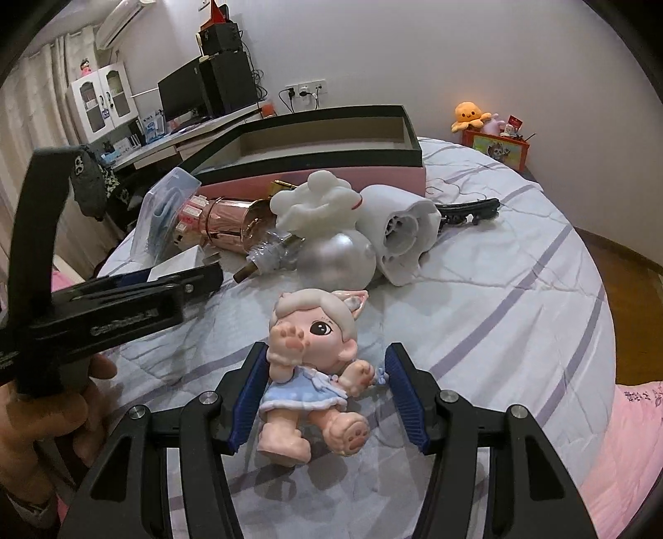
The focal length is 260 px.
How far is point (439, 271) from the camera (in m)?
0.151
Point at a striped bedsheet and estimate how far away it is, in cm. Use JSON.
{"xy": [518, 299], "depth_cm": 12.5}
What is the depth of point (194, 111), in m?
1.306
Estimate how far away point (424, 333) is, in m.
0.125
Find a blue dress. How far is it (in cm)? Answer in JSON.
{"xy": [302, 391], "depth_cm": 8.1}
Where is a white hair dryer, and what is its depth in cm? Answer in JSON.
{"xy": [398, 236], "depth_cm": 14.4}
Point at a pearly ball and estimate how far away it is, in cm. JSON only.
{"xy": [332, 232], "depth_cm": 13.0}
